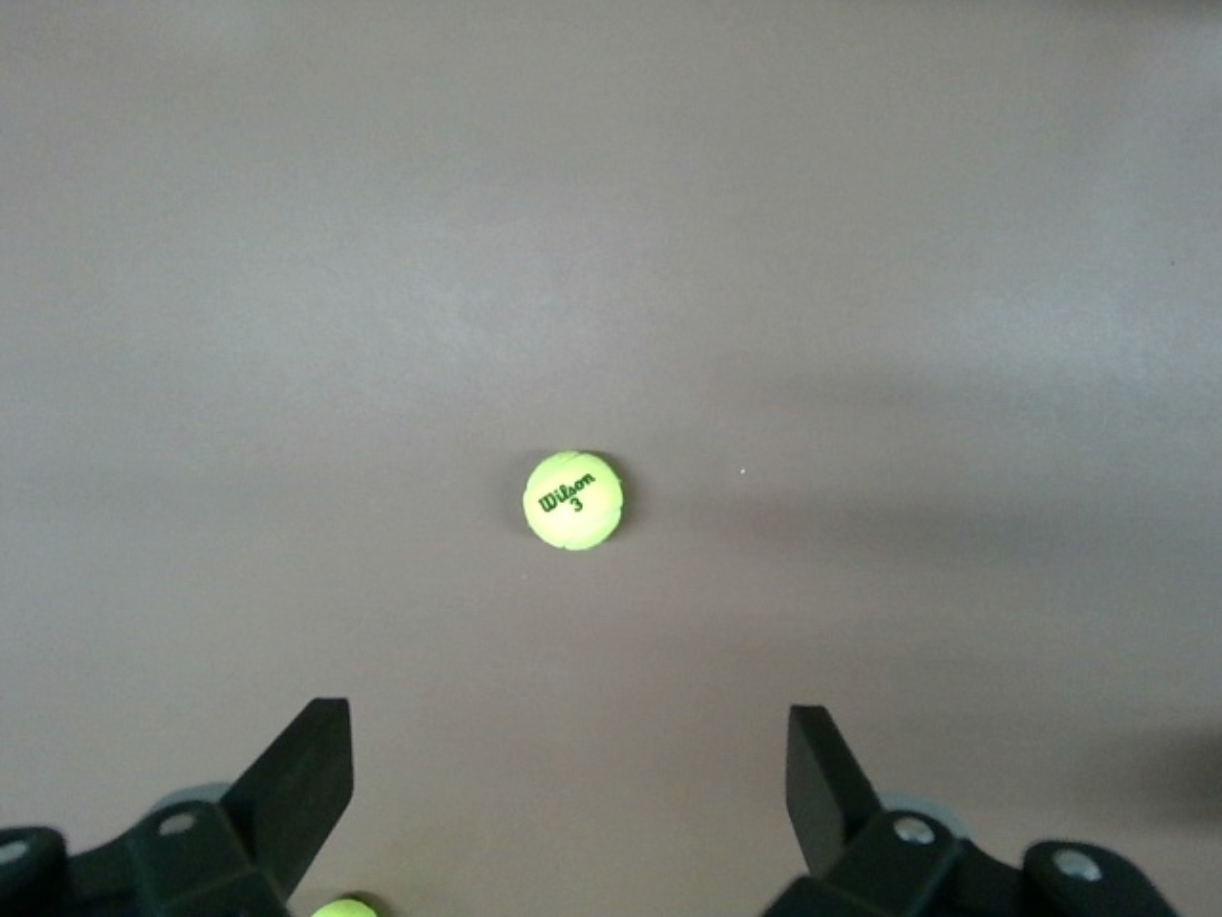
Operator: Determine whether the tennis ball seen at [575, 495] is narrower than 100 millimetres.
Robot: yes
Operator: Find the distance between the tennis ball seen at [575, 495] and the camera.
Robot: Approximately 493 millimetres.
